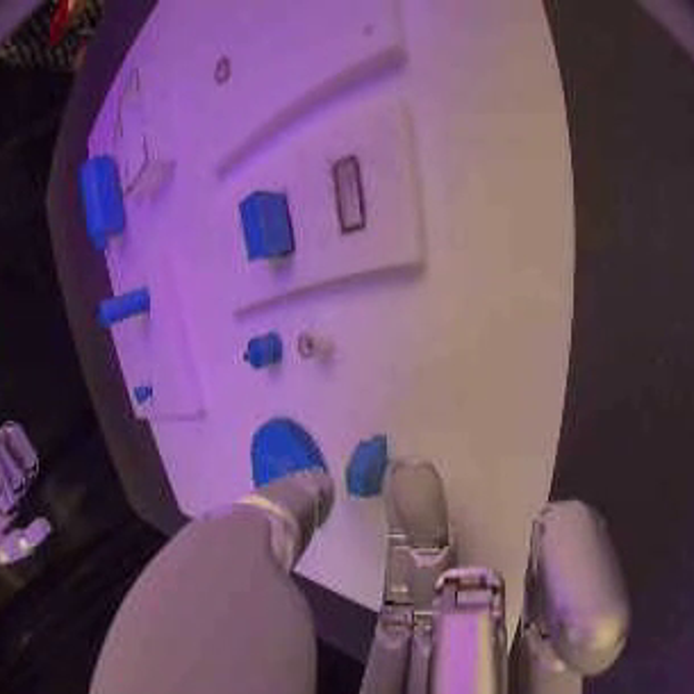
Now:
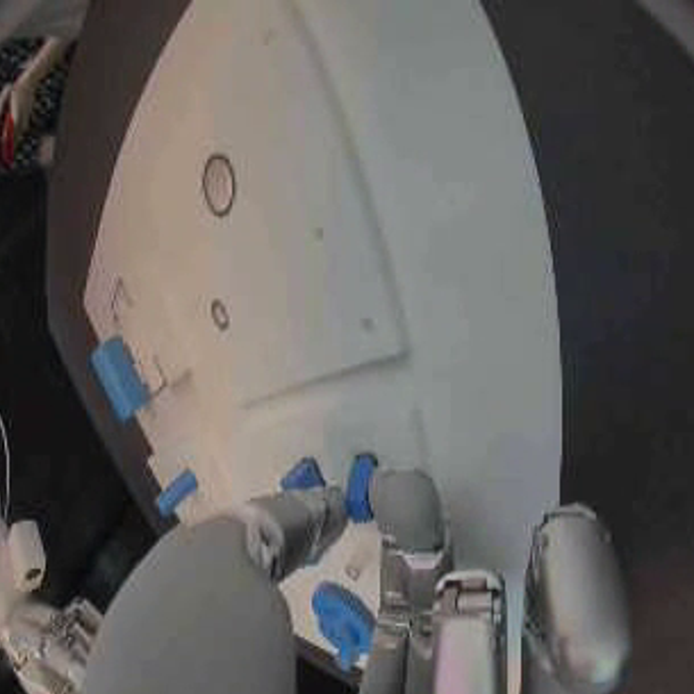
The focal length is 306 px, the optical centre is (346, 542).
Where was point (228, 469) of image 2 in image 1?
[185, 269]
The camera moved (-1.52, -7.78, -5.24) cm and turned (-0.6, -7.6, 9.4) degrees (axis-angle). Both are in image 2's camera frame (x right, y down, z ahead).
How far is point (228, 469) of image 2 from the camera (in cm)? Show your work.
Match in image 1: (185, 269)
Lens distortion: too large to triangulate
Depth ≈ 20.8 cm
